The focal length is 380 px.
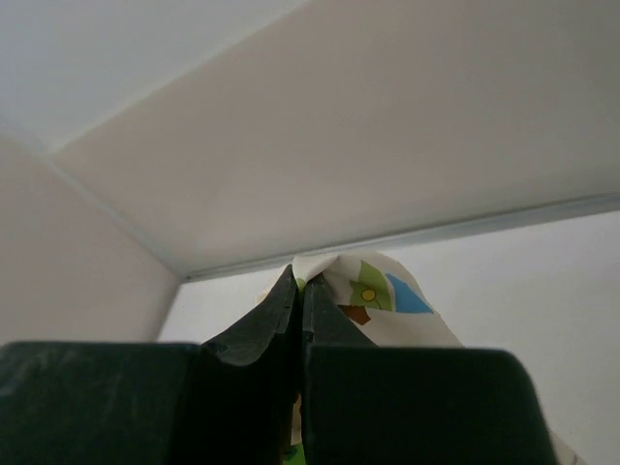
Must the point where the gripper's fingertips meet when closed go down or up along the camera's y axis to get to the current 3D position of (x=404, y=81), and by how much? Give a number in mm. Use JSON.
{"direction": "up", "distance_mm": 255}

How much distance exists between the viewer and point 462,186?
0.756 m

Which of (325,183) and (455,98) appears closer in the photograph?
(455,98)

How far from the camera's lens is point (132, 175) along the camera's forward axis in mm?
839

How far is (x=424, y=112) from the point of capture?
64.2 cm

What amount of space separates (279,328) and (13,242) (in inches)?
34.76

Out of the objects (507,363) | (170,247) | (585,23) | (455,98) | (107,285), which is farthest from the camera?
(170,247)

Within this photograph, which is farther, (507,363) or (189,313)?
(189,313)

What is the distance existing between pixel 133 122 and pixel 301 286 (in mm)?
734

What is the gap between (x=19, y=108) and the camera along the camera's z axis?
0.747 metres

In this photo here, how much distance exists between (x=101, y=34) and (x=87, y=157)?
0.953 feet

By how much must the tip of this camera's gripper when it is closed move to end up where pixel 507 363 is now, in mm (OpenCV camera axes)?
(23, -7, -116)

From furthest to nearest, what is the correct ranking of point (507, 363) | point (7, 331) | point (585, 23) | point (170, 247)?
point (170, 247), point (7, 331), point (585, 23), point (507, 363)

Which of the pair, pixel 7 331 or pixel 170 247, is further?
pixel 170 247

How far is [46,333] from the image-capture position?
76.5cm

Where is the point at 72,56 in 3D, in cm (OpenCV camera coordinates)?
(-42.8, -30.0, 65.2)

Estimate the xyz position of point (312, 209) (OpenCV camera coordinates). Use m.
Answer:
(-0.014, -0.045, 0.857)

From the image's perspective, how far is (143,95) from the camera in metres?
0.684

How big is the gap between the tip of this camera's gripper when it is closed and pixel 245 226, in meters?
0.801

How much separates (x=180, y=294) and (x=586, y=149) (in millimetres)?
1008

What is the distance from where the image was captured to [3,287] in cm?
71.2

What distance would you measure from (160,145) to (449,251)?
0.627 m

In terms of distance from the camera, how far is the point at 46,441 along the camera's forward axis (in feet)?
0.095

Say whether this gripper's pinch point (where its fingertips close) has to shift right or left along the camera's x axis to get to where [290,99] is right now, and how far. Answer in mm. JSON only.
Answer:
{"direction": "left", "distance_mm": 43}

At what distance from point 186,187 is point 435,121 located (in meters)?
0.543

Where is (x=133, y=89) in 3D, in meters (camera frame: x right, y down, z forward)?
(-0.338, -0.255, 0.686)

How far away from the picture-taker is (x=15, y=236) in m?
0.744
